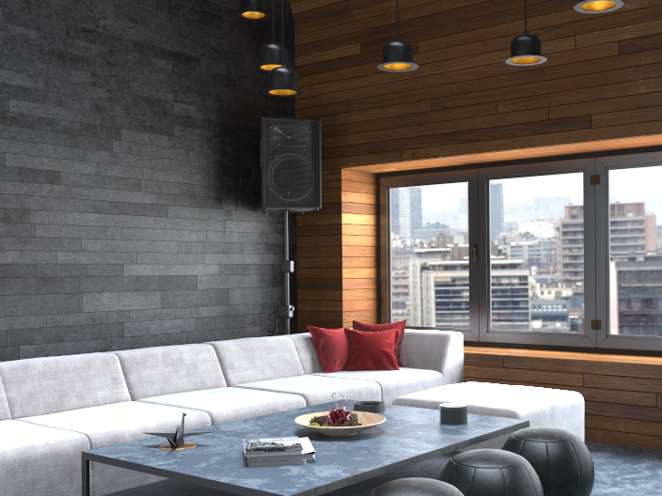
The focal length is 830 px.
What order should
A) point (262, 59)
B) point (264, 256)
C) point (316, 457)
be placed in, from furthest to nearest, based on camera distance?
point (264, 256)
point (262, 59)
point (316, 457)

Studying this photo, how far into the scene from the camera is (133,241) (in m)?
5.84

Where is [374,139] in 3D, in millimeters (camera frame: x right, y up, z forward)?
(343, 846, 6526)

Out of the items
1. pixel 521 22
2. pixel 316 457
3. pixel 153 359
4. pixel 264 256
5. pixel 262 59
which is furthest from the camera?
pixel 264 256

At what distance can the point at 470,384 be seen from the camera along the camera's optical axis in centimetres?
486

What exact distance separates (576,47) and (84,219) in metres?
3.41

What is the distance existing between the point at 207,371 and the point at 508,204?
265cm

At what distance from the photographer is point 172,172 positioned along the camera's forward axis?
611 centimetres

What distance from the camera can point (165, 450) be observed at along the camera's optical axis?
330cm

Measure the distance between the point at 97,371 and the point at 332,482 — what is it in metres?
2.17

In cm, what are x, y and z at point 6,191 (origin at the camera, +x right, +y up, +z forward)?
(-195, 34, 517)

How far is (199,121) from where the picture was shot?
631cm

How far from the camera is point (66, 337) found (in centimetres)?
543

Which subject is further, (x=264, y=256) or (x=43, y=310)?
(x=264, y=256)

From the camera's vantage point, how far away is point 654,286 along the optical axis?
217 inches

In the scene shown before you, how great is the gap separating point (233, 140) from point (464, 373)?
8.27 feet

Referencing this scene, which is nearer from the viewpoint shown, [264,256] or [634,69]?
[634,69]

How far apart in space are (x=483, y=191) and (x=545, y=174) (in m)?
0.53

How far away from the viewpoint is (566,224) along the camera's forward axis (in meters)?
5.95

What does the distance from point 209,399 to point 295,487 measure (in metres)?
1.91

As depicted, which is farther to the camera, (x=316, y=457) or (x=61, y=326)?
(x=61, y=326)

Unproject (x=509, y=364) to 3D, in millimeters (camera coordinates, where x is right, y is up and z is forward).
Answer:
(1238, -807, 5710)

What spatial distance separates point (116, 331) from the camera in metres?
5.71
